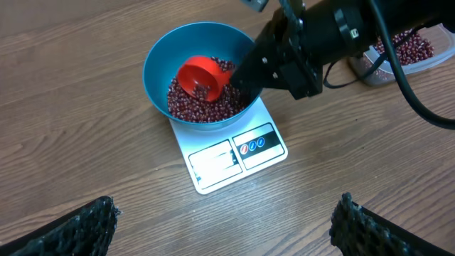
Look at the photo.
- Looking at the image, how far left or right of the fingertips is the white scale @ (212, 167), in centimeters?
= left: 2.3
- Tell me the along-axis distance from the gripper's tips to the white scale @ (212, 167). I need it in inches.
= 8.5
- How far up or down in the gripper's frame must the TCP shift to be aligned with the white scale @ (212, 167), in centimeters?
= down: 13.3
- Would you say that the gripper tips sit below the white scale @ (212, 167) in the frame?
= yes
